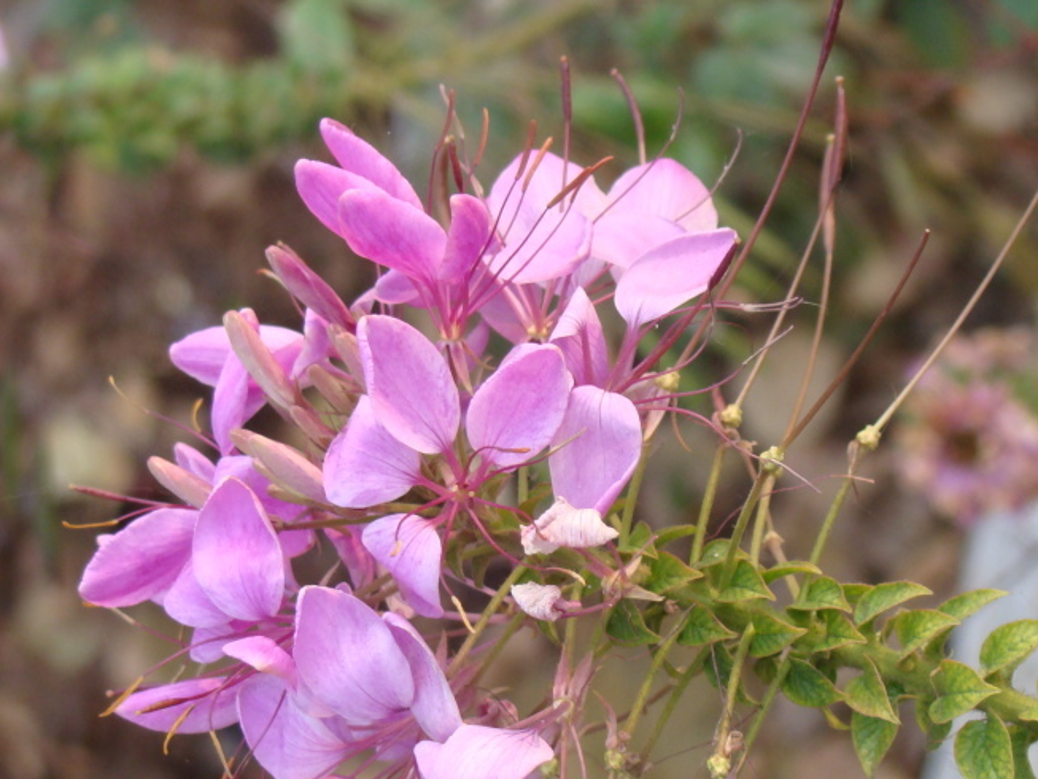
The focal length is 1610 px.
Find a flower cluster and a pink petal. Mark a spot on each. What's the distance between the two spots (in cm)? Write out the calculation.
Flower cluster: pixel (412, 485), depth ≈ 24.3 cm
Pink petal: pixel (239, 554), depth ≈ 23.7 cm
Offset in the image plane ≈ 2.8 cm
Depth offset = 24.3 - 23.7 = 0.6 cm
Total distance = sqrt(offset in the image plane^2 + depth offset^2) = sqrt(2.8^2 + 0.6^2) = 2.9 cm
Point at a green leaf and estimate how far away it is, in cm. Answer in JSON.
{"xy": [987, 757], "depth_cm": 23.1}
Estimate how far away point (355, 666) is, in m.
0.232
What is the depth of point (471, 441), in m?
0.241
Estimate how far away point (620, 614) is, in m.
0.242
